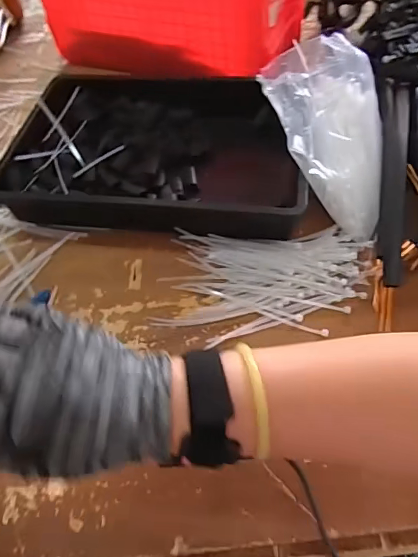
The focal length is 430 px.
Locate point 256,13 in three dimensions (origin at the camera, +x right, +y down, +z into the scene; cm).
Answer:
(6.2, -34.7, 55.0)

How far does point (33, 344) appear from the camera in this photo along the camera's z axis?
9.31 inches

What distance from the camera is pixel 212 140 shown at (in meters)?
0.574

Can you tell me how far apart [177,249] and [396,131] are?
29.3 centimetres

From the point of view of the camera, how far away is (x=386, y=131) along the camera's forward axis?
52.0cm

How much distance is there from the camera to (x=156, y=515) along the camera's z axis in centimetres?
35.8

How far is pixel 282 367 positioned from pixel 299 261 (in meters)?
0.209

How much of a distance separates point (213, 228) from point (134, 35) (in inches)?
15.06

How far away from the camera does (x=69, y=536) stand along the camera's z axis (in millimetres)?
355

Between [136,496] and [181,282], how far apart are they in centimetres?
21.2

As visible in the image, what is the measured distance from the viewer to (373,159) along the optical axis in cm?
48.8

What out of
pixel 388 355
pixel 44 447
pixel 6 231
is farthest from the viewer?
pixel 6 231

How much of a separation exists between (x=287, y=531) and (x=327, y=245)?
0.274 meters

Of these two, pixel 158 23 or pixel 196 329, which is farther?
pixel 158 23

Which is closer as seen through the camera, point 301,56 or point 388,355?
point 388,355

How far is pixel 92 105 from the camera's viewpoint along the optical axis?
0.591 meters

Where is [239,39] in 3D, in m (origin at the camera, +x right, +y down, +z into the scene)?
(0.043, -0.335, 0.589)

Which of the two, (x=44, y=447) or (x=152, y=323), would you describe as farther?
(x=152, y=323)

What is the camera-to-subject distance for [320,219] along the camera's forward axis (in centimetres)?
48.3

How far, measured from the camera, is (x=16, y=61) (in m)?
0.790

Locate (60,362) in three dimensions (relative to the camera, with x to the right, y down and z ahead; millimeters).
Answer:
(-80, 45, 232)

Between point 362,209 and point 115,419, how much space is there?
0.356 meters

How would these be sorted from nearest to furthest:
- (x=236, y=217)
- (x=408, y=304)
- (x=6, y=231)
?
(x=408, y=304) < (x=236, y=217) < (x=6, y=231)
